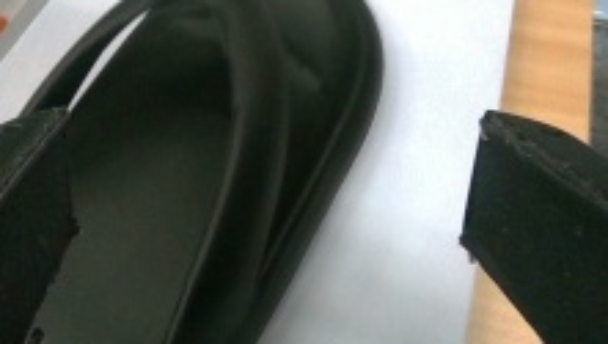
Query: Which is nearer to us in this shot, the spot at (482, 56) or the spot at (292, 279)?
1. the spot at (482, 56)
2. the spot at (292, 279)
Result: 2. the spot at (292, 279)
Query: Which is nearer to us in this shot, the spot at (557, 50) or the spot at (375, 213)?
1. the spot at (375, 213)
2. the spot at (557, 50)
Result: 1. the spot at (375, 213)
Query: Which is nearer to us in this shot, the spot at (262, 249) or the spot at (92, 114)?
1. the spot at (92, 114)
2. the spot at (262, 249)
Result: 2. the spot at (262, 249)
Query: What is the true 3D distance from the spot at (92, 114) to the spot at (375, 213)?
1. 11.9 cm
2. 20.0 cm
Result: 1. 11.9 cm
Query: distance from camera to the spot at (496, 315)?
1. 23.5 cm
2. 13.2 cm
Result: 1. 23.5 cm
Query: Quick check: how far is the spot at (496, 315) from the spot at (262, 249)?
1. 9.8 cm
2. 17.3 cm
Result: 1. 9.8 cm
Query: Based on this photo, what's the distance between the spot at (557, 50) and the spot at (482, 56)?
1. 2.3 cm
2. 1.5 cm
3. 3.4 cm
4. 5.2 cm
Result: 4. 5.2 cm
